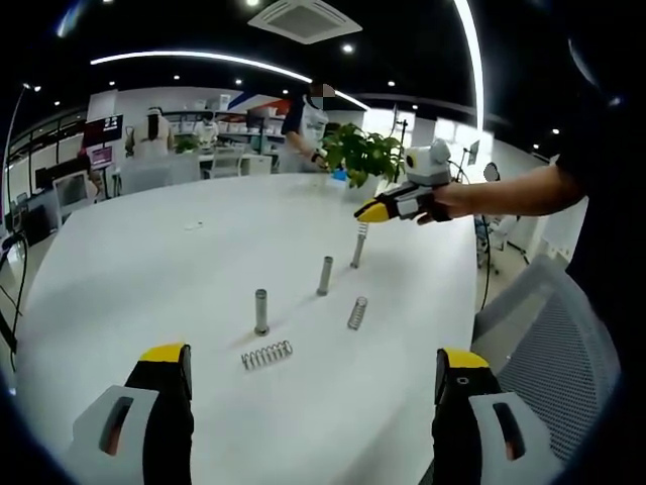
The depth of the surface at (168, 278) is 26.8 centimeters.
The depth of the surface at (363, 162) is 79.0 centimeters.
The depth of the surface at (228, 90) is 366.6 centimeters.
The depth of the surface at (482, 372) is 6.6 centimeters.
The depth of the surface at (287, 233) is 47.4 centimeters.
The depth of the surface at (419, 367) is 19.6 centimeters.
